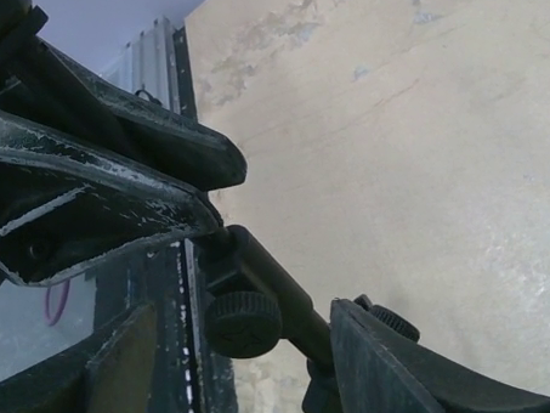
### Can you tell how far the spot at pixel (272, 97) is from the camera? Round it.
Approximately 21in.

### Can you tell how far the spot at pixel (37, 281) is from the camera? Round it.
Approximately 6in.

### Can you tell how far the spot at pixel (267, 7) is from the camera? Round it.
Approximately 25in.

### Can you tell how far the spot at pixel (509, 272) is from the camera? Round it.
Approximately 12in.

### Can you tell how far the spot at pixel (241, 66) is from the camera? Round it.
Approximately 23in.

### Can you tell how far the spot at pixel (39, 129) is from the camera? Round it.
Approximately 5in.

